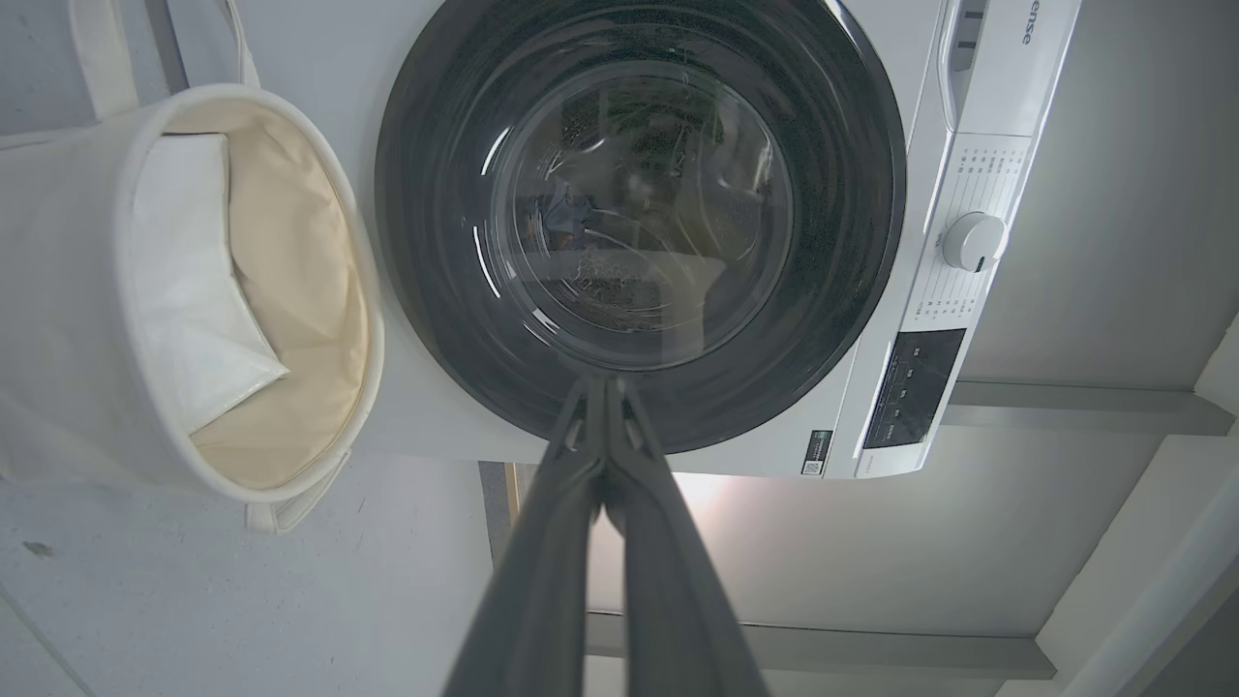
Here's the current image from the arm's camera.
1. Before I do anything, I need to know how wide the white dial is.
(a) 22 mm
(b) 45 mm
(b) 45 mm
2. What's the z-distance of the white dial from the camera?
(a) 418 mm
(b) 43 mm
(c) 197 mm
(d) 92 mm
(a) 418 mm
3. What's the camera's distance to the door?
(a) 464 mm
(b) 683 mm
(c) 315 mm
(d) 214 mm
(a) 464 mm
